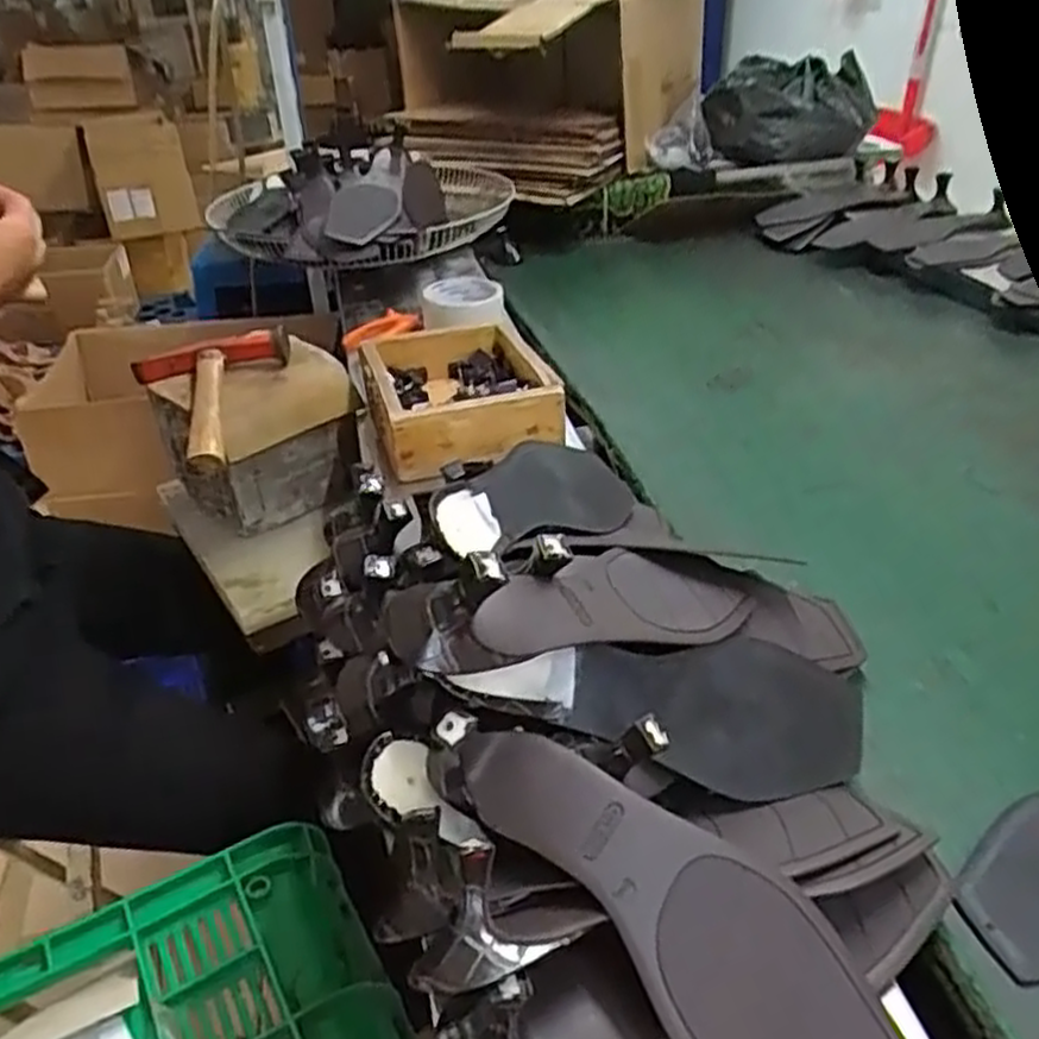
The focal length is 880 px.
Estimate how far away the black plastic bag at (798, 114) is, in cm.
163.2
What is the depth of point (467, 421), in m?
0.784
